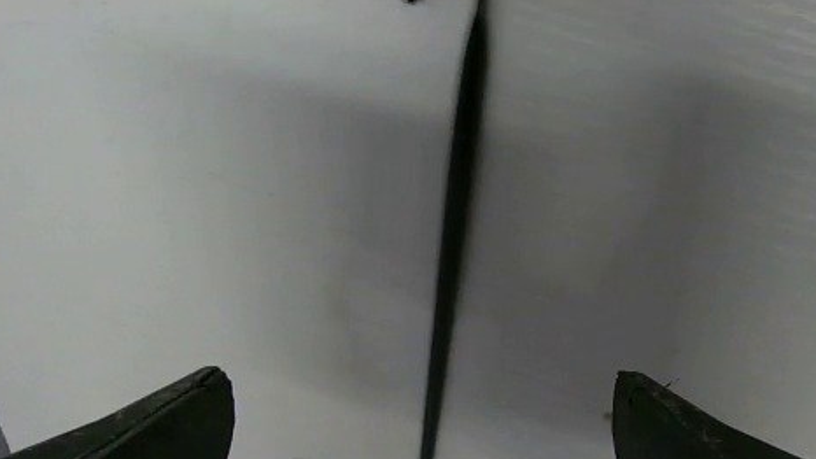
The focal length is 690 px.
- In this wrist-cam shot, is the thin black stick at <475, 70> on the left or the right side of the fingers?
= right
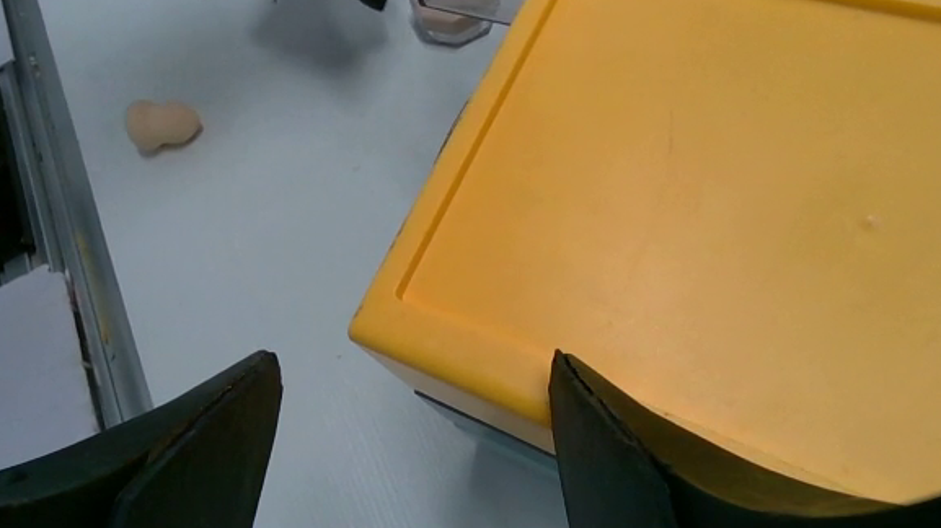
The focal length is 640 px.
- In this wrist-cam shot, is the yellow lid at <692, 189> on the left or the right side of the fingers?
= right
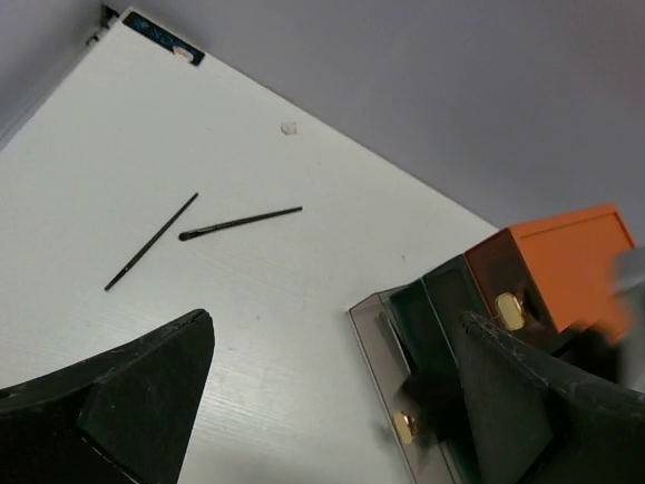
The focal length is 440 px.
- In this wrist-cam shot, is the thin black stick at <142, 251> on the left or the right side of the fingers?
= left
